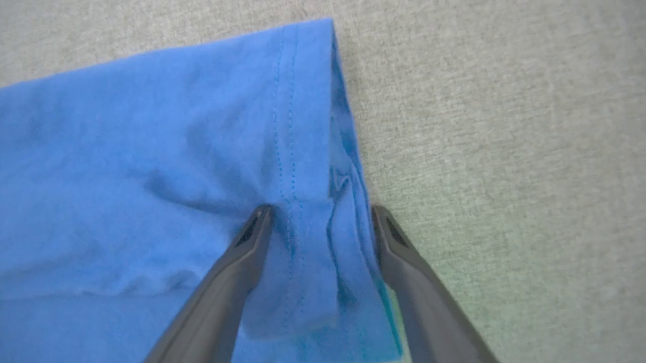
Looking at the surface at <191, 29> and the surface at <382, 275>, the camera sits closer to the surface at <382, 275>.
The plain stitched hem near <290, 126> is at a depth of 90 mm.
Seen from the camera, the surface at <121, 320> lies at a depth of 103 mm.
